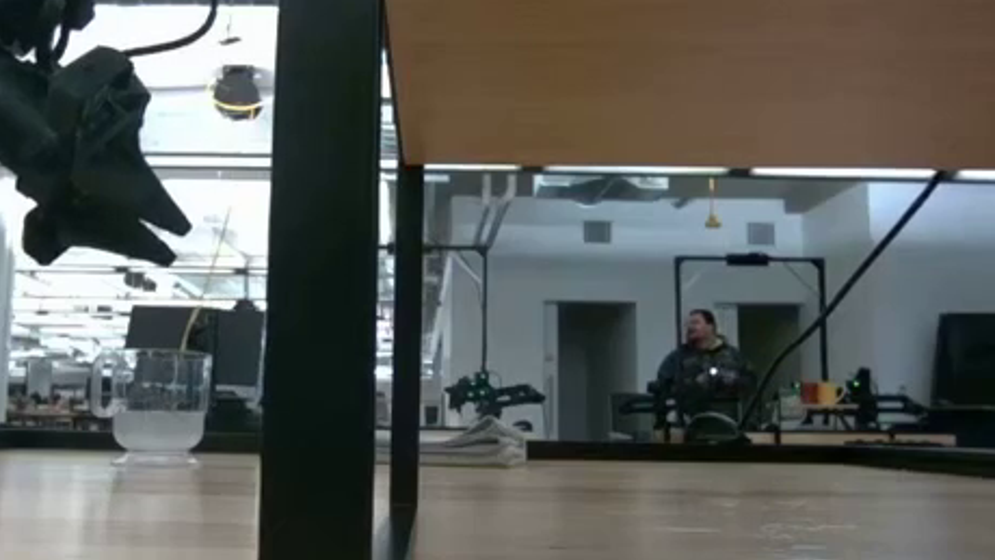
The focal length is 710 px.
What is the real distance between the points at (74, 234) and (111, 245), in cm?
2.4
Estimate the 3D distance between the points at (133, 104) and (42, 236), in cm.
11.3
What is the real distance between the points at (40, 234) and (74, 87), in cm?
14.8
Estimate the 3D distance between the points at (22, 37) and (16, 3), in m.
0.02
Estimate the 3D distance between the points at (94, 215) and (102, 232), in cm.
1.5
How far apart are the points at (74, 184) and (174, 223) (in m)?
0.06
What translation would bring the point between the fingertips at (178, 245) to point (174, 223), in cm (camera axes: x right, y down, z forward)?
0.5, -1.1, -2.3
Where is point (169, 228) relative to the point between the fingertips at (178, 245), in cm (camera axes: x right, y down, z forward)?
0.3, -0.7, -2.6
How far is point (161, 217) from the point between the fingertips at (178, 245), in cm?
3.2
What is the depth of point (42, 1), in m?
0.46
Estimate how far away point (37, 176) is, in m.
0.46
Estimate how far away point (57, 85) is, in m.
0.38
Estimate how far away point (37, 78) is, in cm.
46.1
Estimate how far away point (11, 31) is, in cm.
46.4
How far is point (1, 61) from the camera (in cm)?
44.5
